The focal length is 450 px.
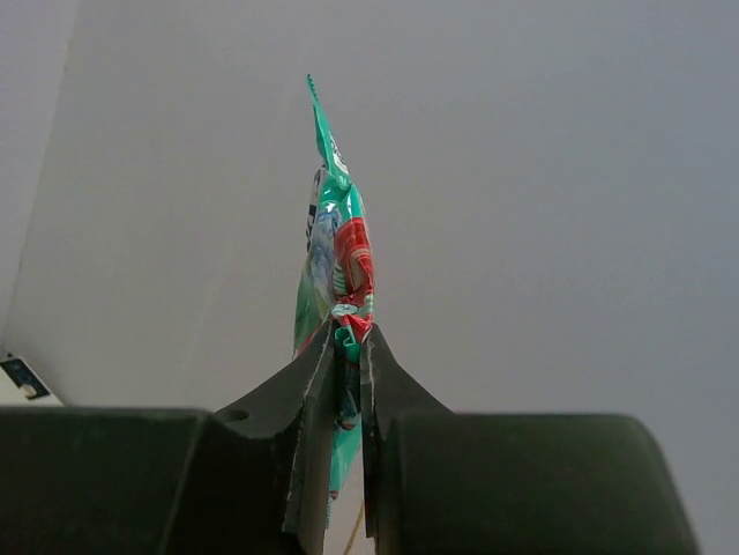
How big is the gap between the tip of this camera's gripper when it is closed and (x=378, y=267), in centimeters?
34.8

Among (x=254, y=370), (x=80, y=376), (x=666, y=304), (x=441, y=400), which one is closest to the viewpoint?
(x=666, y=304)

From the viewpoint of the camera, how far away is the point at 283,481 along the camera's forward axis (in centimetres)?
6.3

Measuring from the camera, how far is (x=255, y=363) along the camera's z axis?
584 millimetres

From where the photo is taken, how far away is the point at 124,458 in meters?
0.032

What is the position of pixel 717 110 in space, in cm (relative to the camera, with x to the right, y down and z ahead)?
(28.0, -14.0, 35.9)

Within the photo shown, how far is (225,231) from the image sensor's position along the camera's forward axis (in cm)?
58.2

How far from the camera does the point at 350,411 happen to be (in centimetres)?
13.2

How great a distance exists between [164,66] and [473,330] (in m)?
0.518

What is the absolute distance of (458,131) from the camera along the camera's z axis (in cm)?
44.4

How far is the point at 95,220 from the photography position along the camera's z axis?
683 mm

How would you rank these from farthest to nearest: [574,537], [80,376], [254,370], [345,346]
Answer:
[80,376]
[254,370]
[345,346]
[574,537]

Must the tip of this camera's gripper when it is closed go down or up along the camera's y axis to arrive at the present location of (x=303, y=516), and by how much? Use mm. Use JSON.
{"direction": "down", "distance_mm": 25}

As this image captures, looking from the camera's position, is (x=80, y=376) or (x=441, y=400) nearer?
(x=441, y=400)

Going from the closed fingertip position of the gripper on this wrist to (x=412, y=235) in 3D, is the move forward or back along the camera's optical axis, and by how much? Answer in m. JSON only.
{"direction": "forward", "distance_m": 0.325}

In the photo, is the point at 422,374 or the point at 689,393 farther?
the point at 422,374

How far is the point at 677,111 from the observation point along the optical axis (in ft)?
1.218

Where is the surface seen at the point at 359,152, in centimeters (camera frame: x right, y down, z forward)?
(-1.1, -14.3, 48.8)

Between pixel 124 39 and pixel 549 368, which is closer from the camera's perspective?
pixel 549 368

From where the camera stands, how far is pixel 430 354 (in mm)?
479

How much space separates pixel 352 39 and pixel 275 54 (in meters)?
0.100

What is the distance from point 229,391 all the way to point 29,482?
61.9 cm

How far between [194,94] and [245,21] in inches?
4.40

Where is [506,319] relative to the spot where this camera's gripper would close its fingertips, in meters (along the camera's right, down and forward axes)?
(0.141, 0.018, 0.296)

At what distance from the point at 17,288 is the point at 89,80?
0.396 meters

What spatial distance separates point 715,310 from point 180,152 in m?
0.617

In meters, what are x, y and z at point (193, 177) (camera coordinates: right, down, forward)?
(-0.232, -0.140, 0.592)
